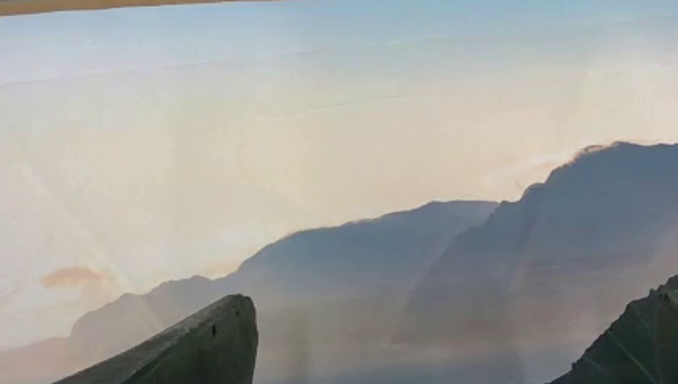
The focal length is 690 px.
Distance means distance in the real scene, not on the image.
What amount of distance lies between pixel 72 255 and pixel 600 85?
0.191 meters

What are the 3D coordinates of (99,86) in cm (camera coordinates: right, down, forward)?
(-8.2, -3.7, 26.3)

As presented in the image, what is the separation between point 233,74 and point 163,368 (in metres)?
0.171

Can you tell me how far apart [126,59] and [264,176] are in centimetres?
7.3

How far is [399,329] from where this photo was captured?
0.207 metres

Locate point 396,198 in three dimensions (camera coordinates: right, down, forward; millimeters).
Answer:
(20, 2, 231)

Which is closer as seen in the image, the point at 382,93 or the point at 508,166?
the point at 508,166

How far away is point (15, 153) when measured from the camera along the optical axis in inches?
9.81

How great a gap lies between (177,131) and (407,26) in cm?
9.5

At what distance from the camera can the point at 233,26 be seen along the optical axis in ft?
0.908

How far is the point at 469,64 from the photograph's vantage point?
26.1cm

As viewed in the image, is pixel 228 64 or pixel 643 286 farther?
pixel 228 64

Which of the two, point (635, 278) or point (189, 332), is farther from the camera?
point (635, 278)

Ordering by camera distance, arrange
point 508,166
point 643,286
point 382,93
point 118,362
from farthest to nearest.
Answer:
point 382,93 → point 508,166 → point 643,286 → point 118,362

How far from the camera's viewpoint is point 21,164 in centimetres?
24.7

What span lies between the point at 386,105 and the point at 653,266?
109 mm

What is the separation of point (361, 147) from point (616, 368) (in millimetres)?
112

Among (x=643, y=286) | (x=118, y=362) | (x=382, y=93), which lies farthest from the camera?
(x=382, y=93)

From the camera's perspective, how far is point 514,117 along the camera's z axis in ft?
0.809

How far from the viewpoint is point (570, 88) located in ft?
0.827

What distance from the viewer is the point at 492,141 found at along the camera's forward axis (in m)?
0.241

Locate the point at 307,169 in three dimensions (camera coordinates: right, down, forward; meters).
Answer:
(-0.010, -0.007, 0.239)

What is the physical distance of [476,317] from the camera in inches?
8.14
